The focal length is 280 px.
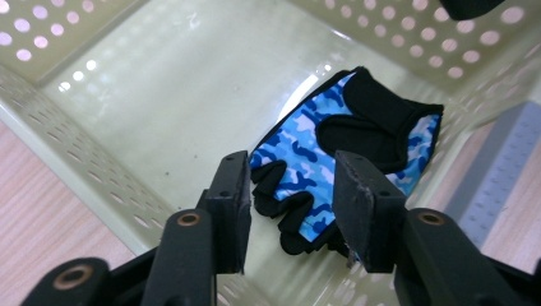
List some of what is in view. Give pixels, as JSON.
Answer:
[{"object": "glove", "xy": [350, 147]}]

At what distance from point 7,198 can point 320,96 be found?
22.3 centimetres

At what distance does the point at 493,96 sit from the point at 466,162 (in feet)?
0.18

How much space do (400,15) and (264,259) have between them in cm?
18.4

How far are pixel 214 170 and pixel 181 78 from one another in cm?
8.3

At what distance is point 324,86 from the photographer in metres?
0.20

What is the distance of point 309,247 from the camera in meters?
0.15

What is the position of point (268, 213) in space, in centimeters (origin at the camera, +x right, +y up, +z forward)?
(-0.1, -3.6, 16.4)

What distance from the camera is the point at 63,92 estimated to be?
21.6 centimetres

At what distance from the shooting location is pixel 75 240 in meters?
0.18

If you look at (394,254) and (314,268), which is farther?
(314,268)

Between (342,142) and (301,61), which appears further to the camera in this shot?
(301,61)

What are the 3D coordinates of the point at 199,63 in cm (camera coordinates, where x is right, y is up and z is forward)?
(-5.8, 7.3, 22.4)

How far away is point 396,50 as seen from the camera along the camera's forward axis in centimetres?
20.8

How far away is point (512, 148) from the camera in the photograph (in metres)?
0.11

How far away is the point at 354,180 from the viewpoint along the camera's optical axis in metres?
0.08

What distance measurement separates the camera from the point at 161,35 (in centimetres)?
23.5

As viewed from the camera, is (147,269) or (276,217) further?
(276,217)
